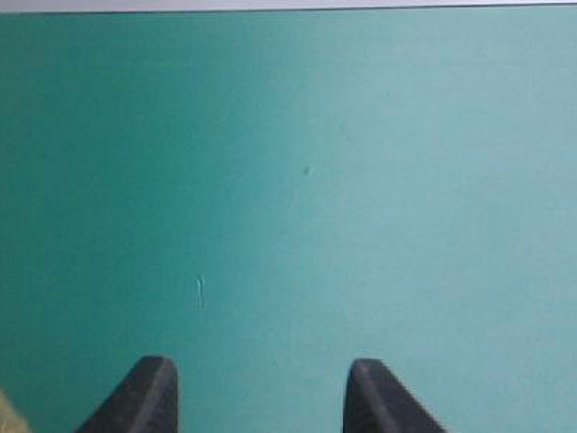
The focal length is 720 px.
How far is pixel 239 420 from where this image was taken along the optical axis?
33.1 centimetres

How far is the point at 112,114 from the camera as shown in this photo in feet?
1.56

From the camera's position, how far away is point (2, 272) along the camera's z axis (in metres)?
0.41

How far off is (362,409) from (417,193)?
11.89 inches

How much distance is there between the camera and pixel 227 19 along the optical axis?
51.6 cm

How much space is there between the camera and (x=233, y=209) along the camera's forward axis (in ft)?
1.34

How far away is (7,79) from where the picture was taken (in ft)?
1.69

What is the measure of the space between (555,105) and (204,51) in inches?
9.08

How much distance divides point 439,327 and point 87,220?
0.21 metres

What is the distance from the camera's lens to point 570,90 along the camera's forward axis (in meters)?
0.43

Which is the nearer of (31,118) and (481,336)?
(481,336)

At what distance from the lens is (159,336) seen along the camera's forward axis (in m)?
0.36

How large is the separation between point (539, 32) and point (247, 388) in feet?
0.95

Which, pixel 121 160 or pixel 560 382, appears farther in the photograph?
pixel 121 160

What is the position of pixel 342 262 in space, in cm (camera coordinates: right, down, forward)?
(2.8, 2.4, 37.6)

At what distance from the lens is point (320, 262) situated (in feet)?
1.24

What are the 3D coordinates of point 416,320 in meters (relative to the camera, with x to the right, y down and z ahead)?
(0.061, 0.050, 0.349)

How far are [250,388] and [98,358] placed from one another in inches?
3.26

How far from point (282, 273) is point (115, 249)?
99 mm

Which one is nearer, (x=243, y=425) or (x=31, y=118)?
(x=243, y=425)

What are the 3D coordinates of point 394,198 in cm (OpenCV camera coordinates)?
(5.8, -1.0, 39.7)
